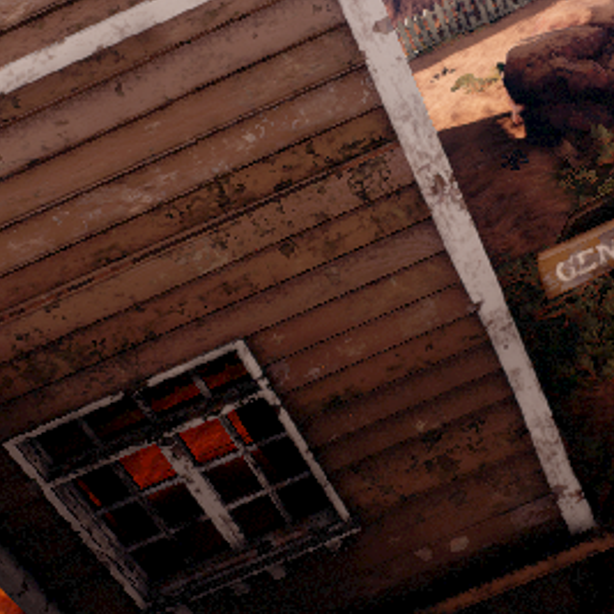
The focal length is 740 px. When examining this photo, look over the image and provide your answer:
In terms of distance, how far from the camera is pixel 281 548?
15.7 ft

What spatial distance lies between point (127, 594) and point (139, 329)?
1.92m

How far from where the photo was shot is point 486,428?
4.44 metres

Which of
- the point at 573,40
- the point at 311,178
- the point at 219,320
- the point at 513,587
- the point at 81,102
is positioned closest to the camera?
the point at 81,102

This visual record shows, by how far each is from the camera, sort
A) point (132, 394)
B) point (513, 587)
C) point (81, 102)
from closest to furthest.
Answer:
point (81, 102)
point (132, 394)
point (513, 587)

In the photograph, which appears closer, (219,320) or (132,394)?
(219,320)

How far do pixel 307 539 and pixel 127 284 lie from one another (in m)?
2.00

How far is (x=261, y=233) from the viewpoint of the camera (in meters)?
3.69

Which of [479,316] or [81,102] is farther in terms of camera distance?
[479,316]

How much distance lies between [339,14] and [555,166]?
8238mm

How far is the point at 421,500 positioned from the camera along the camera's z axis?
472 centimetres

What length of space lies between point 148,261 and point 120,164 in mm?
519

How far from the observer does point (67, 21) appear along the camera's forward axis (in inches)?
123

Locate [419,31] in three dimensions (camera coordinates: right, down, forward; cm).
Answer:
(298, -729, 1828)

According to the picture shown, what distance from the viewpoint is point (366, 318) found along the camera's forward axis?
399 centimetres

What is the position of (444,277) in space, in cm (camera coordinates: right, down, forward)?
(74, -17, 388)

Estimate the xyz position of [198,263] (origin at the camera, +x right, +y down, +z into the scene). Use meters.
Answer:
(-0.53, -0.24, 3.77)

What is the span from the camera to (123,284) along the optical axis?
382cm

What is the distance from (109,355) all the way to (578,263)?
2490mm

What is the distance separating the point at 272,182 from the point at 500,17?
1557 cm

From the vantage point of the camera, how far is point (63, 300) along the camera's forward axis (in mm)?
3850

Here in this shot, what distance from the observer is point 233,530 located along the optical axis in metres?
4.80
